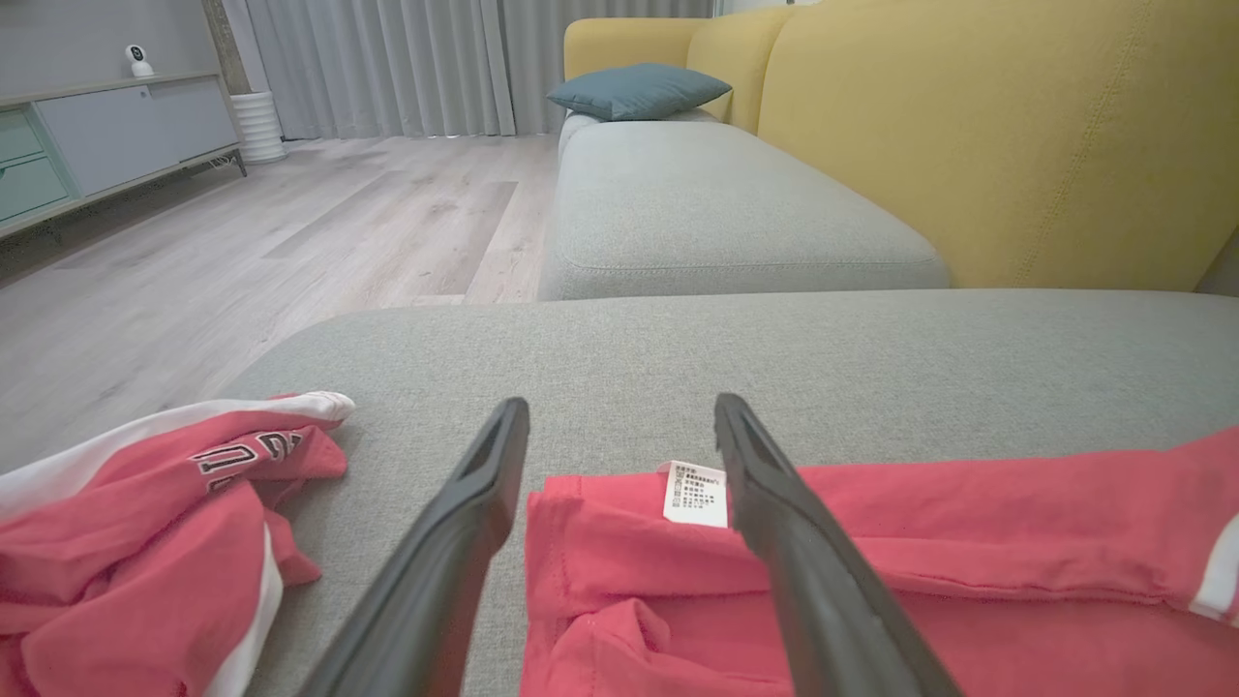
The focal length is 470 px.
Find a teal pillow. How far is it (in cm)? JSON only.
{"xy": [647, 90], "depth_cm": 152.4}
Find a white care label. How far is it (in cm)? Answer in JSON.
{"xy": [694, 504], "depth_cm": 19.5}
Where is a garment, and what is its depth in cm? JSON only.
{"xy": [152, 560], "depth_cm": 15.2}
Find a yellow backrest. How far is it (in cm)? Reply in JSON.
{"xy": [1026, 122], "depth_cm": 55.3}
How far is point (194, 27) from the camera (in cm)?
236.2
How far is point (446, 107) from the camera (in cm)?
330.5
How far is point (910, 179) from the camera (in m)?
0.760
